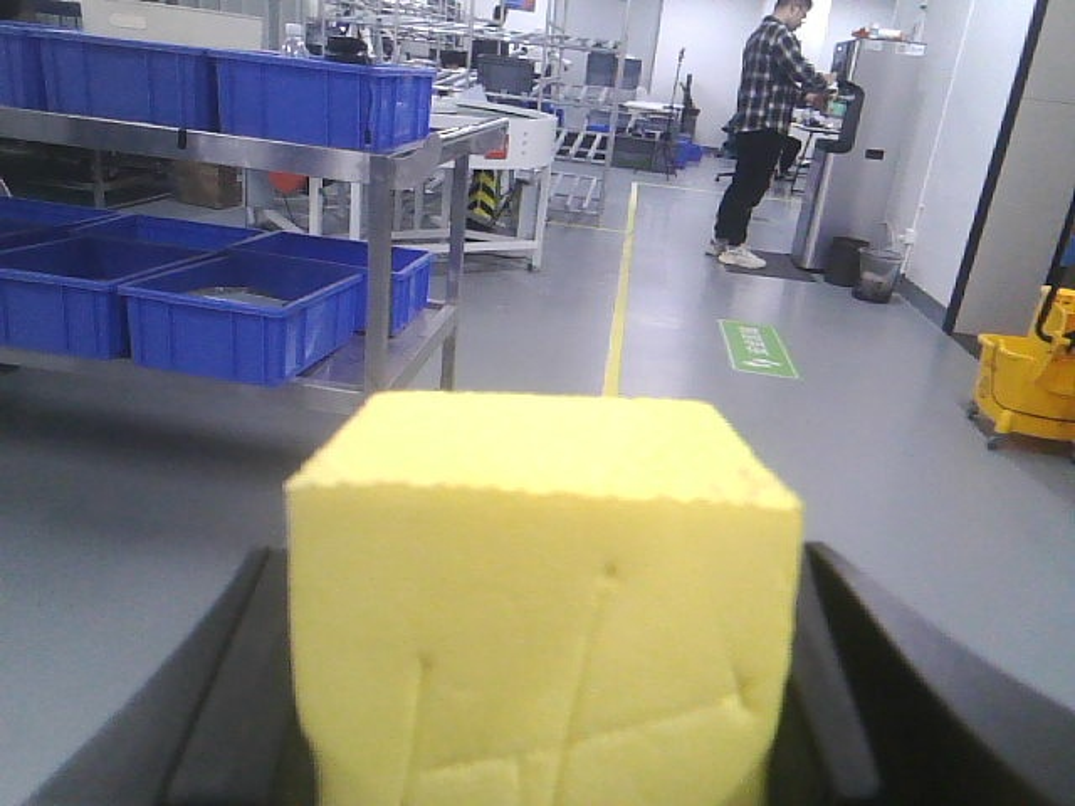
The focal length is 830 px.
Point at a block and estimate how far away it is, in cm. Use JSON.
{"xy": [541, 573], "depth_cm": 7.4}
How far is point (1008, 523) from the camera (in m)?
2.291
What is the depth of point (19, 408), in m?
2.396
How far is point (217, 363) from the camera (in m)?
1.659
